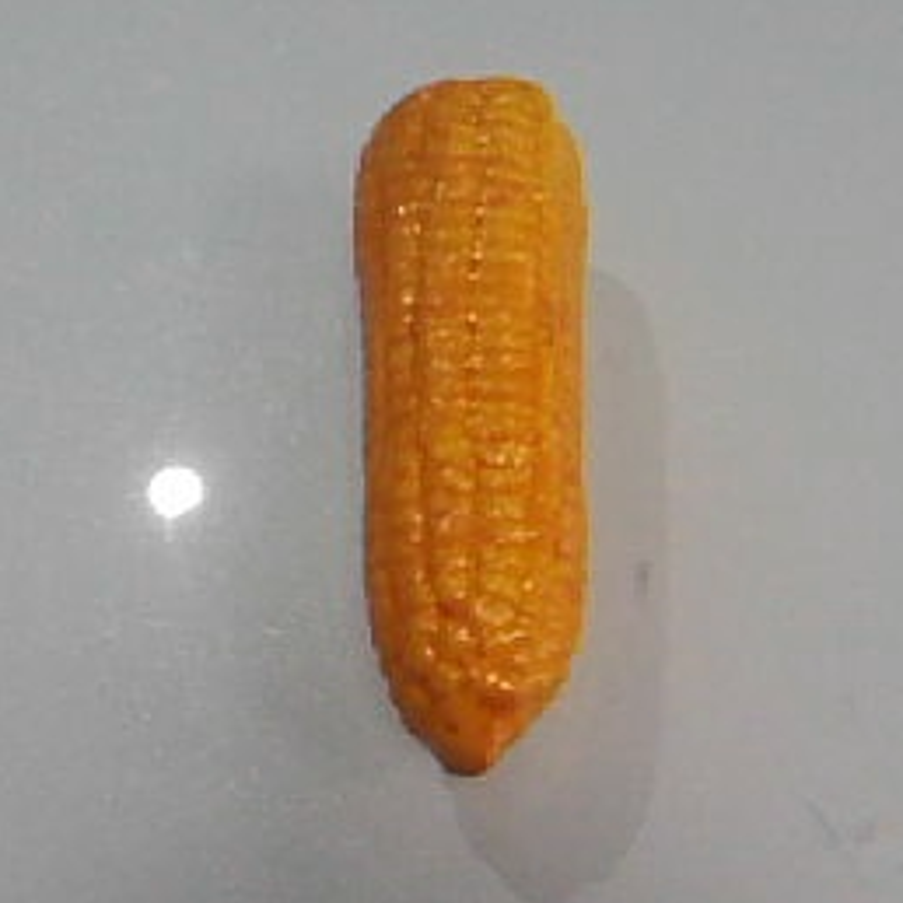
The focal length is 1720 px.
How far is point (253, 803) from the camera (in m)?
0.314
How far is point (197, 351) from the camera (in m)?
0.358
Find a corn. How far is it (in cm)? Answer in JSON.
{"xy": [467, 183], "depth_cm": 31.1}
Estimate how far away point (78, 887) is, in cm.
31.0
